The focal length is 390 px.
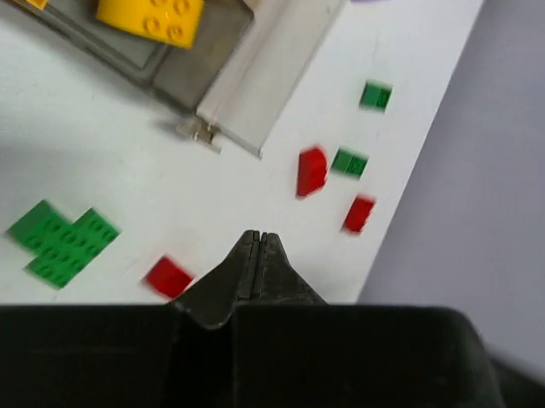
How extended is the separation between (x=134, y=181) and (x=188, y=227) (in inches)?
3.33

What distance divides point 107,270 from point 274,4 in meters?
0.276

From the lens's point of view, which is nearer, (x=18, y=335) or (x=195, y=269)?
(x=18, y=335)

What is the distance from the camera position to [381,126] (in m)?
0.574

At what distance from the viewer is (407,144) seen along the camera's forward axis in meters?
0.664

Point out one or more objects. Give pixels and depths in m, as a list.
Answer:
- red brick [310,172]: 0.465 m

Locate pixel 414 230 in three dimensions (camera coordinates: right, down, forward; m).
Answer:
(0.292, 0.054, 0.797)

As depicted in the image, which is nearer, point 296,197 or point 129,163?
point 129,163

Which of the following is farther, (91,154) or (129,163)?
(129,163)

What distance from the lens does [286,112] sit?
416 millimetres

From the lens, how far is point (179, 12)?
0.771 feet

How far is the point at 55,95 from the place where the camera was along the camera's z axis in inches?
9.86

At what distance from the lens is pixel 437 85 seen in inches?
25.63

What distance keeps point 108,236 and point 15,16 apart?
164mm

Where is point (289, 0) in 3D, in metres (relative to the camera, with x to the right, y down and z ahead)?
(0.015, -0.186, 0.351)

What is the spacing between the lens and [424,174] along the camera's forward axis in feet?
2.555

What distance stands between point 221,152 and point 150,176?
0.075 m

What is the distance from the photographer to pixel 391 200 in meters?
0.723
